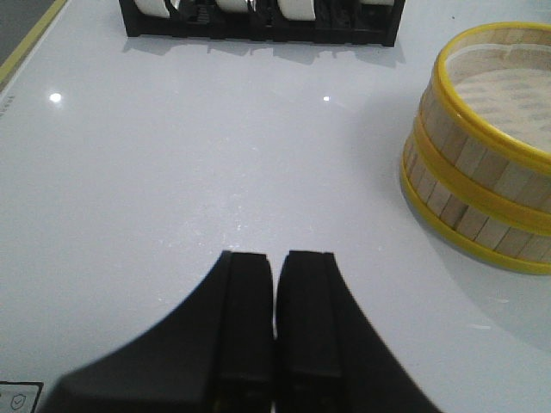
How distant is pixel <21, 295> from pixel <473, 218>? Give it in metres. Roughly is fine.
0.39 metres.
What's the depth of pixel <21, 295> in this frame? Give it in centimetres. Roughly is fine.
36 centimetres.
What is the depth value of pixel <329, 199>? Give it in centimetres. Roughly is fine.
44 centimetres.
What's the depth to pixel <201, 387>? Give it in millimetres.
65 millimetres.
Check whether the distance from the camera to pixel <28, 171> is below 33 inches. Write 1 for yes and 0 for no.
1
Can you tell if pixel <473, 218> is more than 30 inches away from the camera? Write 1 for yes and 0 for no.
0
